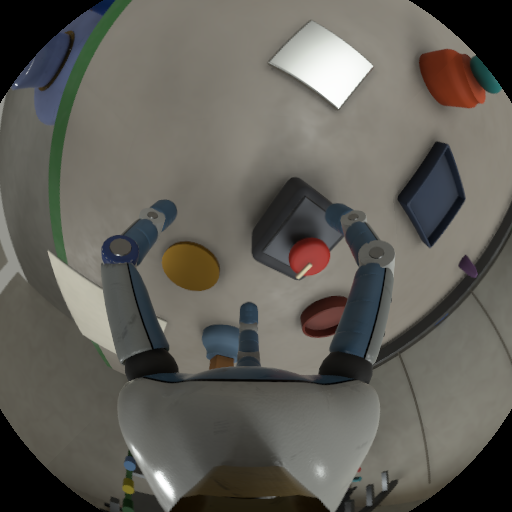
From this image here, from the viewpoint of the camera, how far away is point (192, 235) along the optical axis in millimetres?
226

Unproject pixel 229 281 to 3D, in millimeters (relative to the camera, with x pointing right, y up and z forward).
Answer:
(-41, -40, 275)

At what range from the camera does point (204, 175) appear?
18.1 centimetres

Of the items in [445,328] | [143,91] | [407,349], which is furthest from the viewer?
[407,349]

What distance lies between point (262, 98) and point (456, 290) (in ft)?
2.358

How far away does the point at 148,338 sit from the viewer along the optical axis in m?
0.045

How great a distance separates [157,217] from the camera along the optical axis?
0.296 ft

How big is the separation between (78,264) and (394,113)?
605 mm

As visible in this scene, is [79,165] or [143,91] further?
[79,165]

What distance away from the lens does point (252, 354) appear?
127mm

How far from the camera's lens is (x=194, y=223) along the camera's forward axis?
21.6 centimetres

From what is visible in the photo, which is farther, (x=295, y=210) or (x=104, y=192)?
(x=104, y=192)

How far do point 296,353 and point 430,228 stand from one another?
1.463 ft

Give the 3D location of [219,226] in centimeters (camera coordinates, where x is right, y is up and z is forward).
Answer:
(-4.6, 3.7, 21.9)

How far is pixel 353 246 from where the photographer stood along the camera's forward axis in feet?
0.268

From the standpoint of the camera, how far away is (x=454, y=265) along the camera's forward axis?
0.887 feet

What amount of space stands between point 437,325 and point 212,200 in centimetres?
447.0

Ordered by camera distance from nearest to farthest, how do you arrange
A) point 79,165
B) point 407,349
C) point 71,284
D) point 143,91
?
point 143,91, point 79,165, point 71,284, point 407,349

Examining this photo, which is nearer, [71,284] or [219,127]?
[219,127]

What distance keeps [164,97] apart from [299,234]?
0.207 m

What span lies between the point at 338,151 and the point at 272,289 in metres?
0.221

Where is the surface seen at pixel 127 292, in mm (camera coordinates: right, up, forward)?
(-45, -13, 51)

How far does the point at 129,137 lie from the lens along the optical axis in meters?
0.143
